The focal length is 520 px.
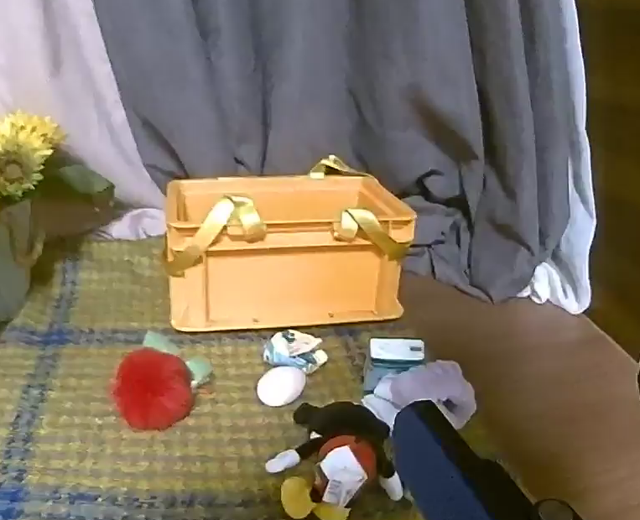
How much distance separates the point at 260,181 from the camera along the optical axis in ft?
2.343

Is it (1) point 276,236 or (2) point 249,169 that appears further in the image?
(2) point 249,169

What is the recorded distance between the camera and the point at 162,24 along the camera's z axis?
612 mm

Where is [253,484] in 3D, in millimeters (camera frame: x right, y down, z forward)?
(-46, 182, 391)

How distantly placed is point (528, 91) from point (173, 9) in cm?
47.7

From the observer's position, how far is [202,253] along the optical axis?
0.544 m

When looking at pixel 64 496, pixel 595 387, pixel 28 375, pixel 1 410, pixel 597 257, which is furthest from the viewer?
pixel 597 257

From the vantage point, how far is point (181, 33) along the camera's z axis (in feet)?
2.036

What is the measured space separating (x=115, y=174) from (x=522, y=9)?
64.5 centimetres

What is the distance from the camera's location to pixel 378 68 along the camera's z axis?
709 mm

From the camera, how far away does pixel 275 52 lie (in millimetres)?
676

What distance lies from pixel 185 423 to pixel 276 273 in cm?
20.9

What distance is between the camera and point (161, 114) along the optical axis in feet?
2.252

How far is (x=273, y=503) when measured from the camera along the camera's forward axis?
374 mm

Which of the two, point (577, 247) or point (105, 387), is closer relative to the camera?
point (105, 387)

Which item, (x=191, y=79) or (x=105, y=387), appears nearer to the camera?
(x=105, y=387)

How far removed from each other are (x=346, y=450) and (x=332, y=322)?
28.8cm

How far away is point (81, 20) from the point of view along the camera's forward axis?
640 millimetres

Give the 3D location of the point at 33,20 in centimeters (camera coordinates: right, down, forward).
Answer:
(-37.2, -33.6, 56.9)

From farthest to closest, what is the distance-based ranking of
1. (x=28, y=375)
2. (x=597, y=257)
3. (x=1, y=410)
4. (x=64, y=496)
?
(x=597, y=257) → (x=28, y=375) → (x=1, y=410) → (x=64, y=496)

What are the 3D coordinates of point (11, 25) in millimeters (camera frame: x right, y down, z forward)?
(-406, -333, 564)

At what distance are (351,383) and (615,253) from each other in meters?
0.431

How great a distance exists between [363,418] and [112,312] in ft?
1.228
